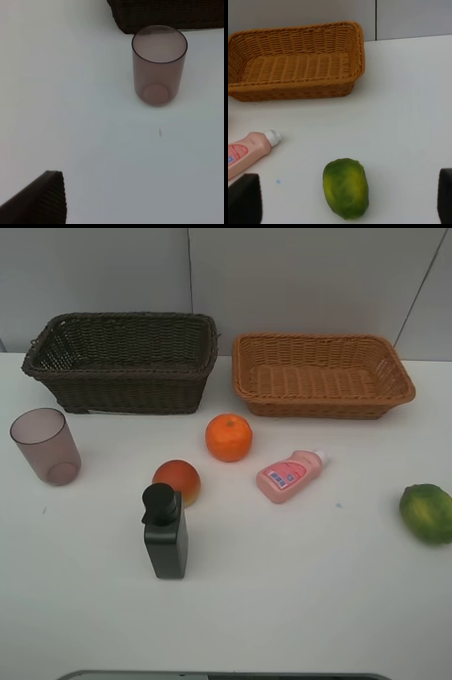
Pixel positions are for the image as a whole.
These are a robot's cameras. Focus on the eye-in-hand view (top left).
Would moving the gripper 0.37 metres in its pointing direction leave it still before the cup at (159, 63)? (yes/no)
no
